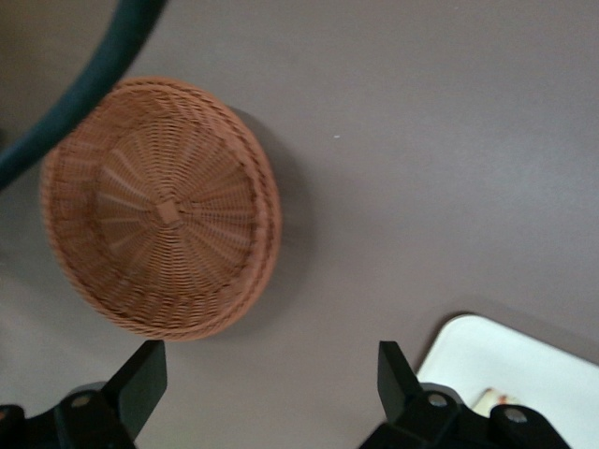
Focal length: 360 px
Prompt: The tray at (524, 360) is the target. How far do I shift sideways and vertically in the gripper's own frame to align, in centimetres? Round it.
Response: right by 26; down by 13

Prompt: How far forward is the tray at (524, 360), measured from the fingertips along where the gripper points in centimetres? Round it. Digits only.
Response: 21

